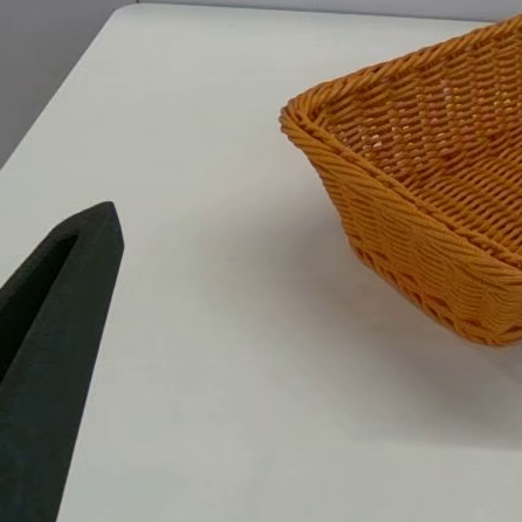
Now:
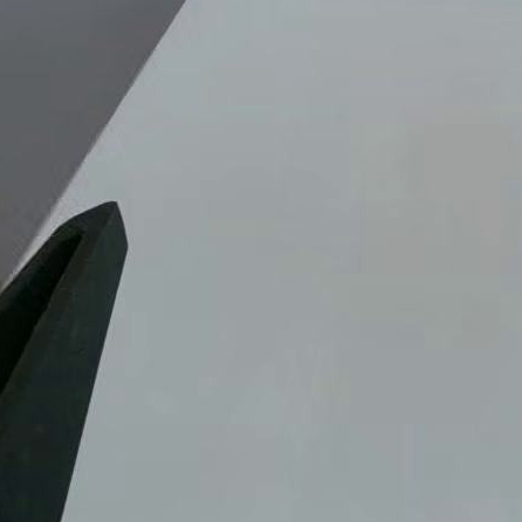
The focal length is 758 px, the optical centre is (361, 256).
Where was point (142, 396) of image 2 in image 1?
hidden
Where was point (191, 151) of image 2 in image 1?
[98, 188]
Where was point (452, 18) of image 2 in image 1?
[364, 56]
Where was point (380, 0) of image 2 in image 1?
[293, 41]
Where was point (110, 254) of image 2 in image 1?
on the gripper
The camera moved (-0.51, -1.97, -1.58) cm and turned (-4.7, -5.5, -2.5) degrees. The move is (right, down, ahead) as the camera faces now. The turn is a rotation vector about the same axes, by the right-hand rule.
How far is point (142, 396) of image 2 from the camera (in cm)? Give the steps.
In image 1: hidden, so can't triangulate
Depth ~ 37.4 cm
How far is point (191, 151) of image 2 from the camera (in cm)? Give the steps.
In image 1: (98, 188)
Lens distortion: small
Corrected for the turn = (98, 188) rotated by (4.7, 5.5, 2.5) degrees = (179, 118)
Parallax in y = 118 - 151 = -33 px
Pixels from centre = 118 - 256 = -138 px
Depth = (focal length * move down - pixels from centre * move ahead) / parallax = (758 * (-1.97) - (-138) * (-1.58)) / (-33) = (-1493.26 - 218.04) / (-33) = -1711.3 / (-33) = 51.9 cm
